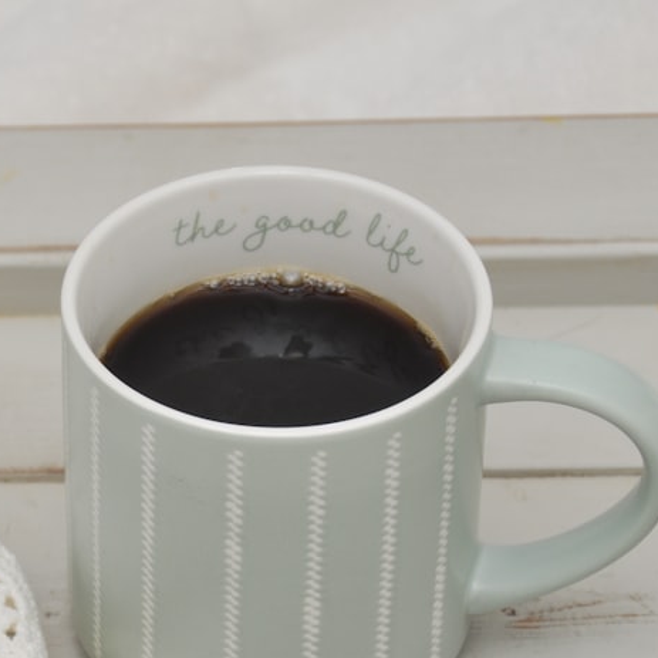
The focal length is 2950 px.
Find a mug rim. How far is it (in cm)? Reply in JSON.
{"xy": [303, 174], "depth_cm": 65.1}
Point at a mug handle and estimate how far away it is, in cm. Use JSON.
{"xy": [611, 523], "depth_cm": 63.4}
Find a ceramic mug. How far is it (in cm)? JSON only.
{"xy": [317, 503], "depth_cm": 59.7}
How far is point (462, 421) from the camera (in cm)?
60.6
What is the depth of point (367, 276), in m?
0.656
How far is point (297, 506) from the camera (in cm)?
59.7
